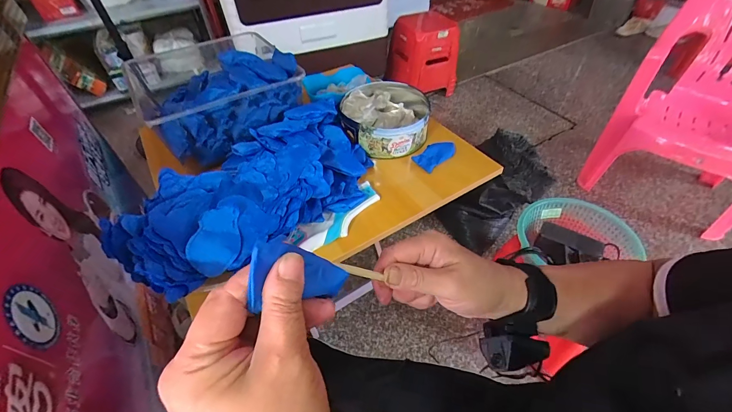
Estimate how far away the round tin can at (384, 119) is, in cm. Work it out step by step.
Endpoints: (338, 113), (430, 113)
True span ≈ 20.5 cm
Span in the image = 430 - 338 = 92 px
Focal length ≈ 320 px
Depth = focal length · true span / span in the image = 320 · 20.5 / 92 = 71.3 cm
